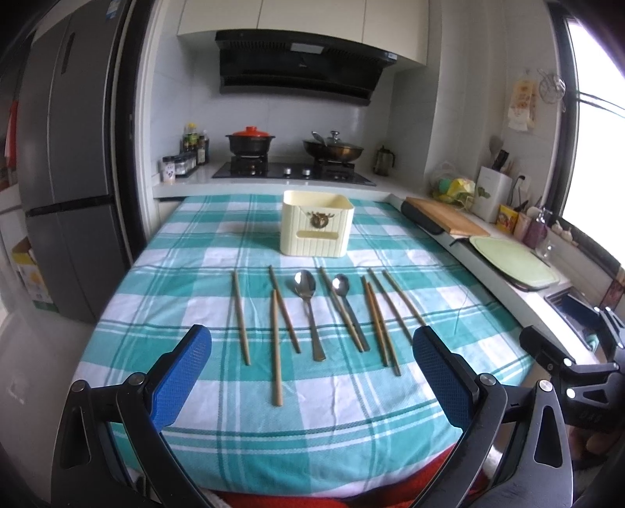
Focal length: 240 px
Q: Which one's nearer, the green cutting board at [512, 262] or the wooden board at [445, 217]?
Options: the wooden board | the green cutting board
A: the green cutting board
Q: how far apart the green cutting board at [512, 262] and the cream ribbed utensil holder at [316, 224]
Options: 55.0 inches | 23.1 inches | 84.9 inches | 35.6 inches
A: 23.1 inches
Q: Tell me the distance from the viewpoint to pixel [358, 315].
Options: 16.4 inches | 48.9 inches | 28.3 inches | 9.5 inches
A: 16.4 inches
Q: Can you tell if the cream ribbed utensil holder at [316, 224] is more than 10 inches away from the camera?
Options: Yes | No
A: Yes
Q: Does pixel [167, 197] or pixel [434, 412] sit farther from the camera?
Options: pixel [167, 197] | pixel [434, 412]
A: pixel [167, 197]
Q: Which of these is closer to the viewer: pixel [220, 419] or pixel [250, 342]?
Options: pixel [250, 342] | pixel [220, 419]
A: pixel [220, 419]
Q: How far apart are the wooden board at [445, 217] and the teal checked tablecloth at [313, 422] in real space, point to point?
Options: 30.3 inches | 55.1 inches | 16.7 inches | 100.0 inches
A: 30.3 inches
